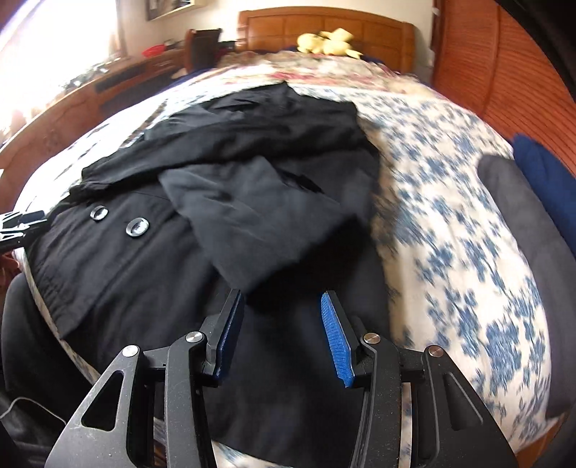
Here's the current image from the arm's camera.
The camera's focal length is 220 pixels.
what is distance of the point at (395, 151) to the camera 31.8 cm
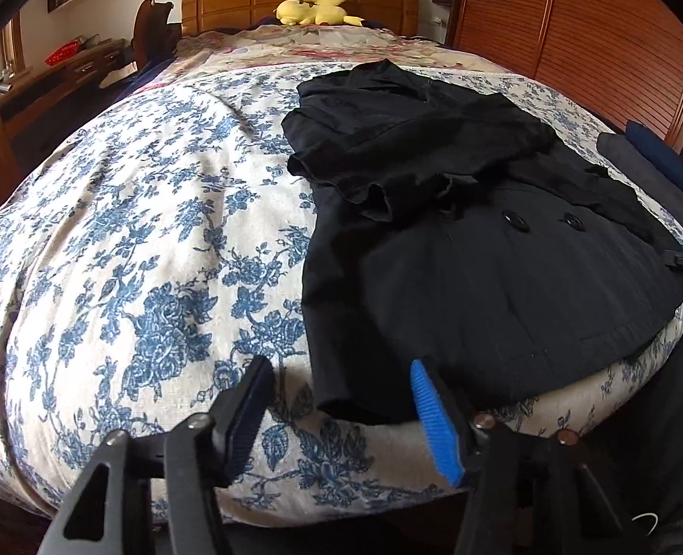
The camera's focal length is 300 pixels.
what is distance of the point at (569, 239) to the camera 20.0 cm
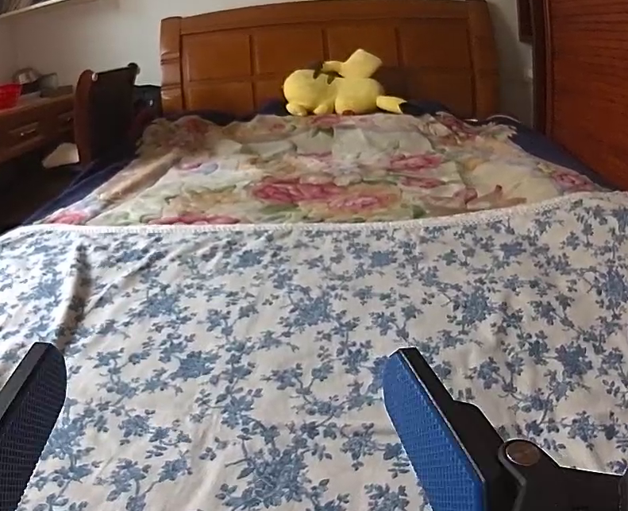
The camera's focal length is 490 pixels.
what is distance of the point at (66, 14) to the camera 198.5 cm
